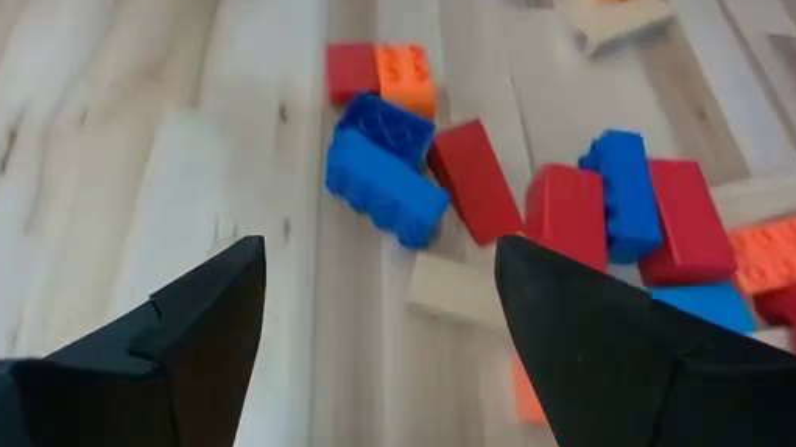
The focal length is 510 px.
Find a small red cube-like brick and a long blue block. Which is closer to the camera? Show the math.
Small red cube-like brick: at (351, 58), depth: about 30.4 cm
Long blue block: at (385, 190), depth: about 24.5 cm
Depths: 24.5 < 30.4
Closer to the camera: long blue block
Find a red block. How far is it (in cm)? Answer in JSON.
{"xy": [693, 260], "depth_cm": 23.3}
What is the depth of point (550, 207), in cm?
24.5
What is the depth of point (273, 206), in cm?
27.3
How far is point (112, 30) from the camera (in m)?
0.338
